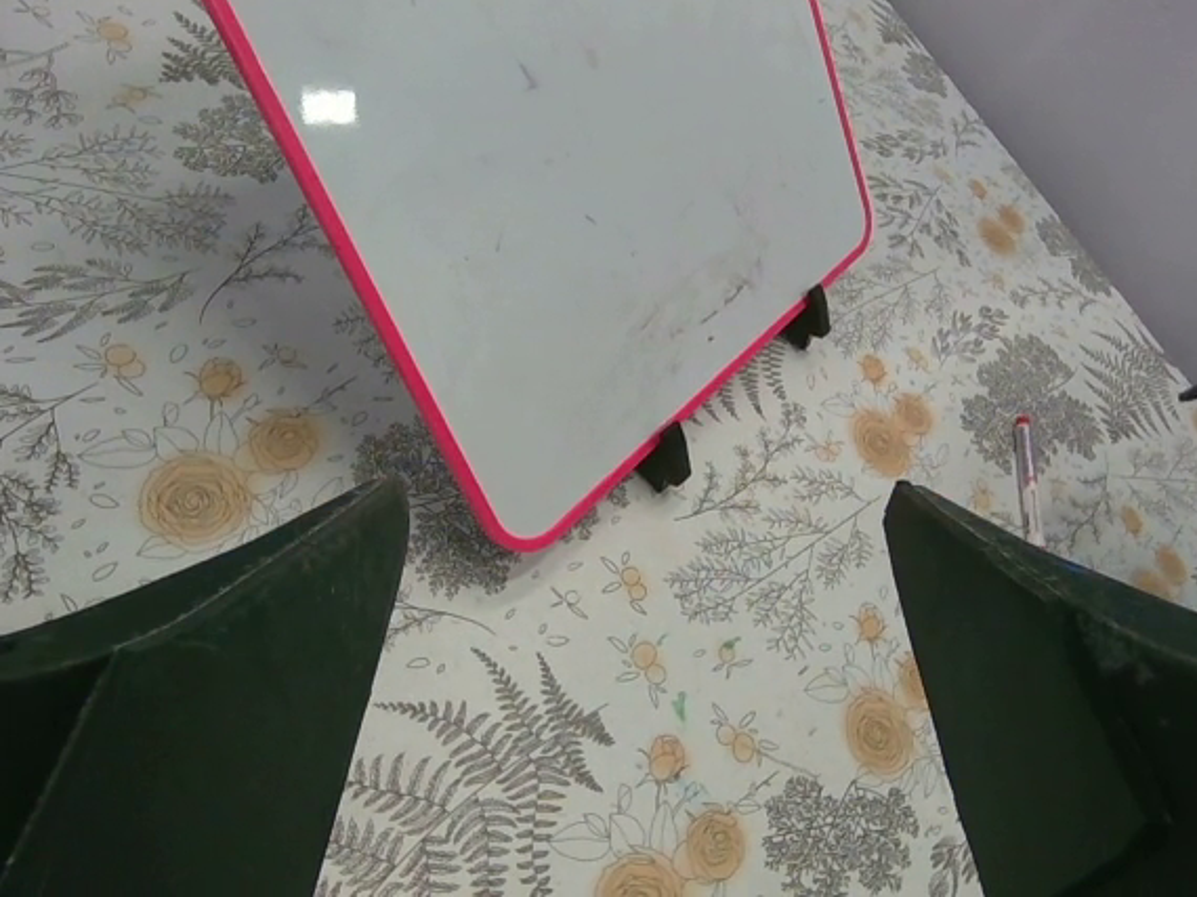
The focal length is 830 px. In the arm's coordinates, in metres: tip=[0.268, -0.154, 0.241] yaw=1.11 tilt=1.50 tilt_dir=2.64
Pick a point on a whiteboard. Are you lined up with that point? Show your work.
Whiteboard: at (553, 110)
Spot straight below the gripper: (410, 746)
Gap right in the picture ≈ -0.005 m, after correcting for the viewing angle (in raw pixels, the point is right of the landing spot)
Gap up in the picture ≈ 0.230 m
Picture right, in the arm's axes = (cos(yaw), sin(yaw)) = (cos(1.11), sin(1.11)) = (0.445, 0.896)
Picture up, in the arm's axes = (-sin(yaw), cos(yaw)) = (-0.896, 0.445)
Move = gap right · picture right + gap up · picture up = -0.005 · (0.445, 0.896) + 0.230 · (-0.896, 0.445) = (-0.208, 0.098) m
New position = tip + move = (0.268, -0.154) + (-0.208, 0.098) = (0.060, -0.056) m
Distance to move = √((-0.208)² + 0.098²) = 0.230 m
Lined up (within 0.02 m)? 0.230 ≥ 0.02, so no
